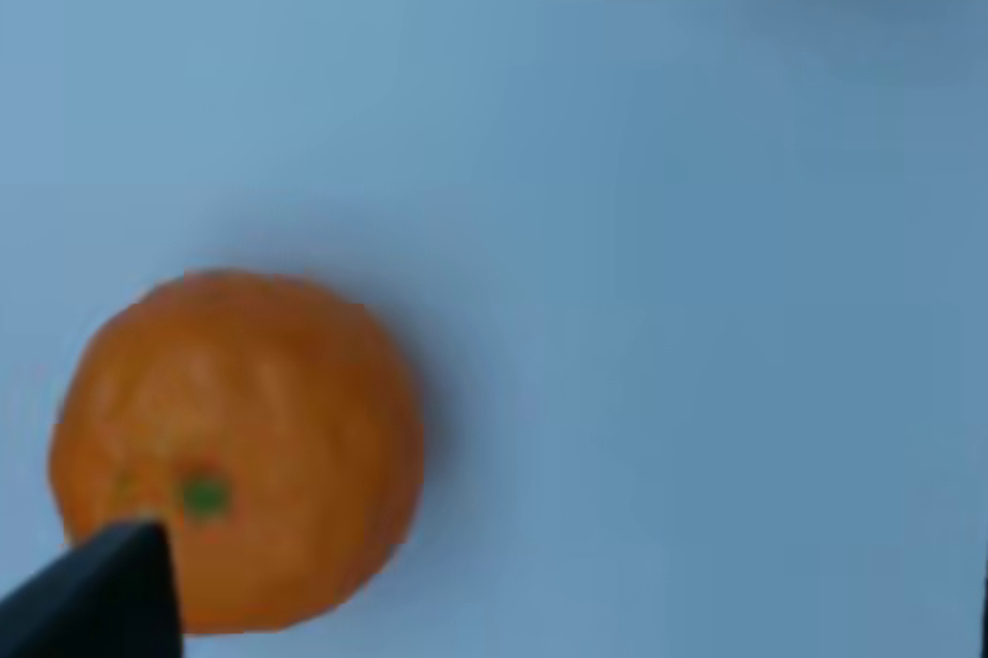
How far forward, along the gripper's axis, is the orange tangerine at <233, 441> from the tips of the jaws? (Unit: m)
0.070 meters.
Say whether the orange tangerine at <233, 441> is left of the gripper.
Yes.
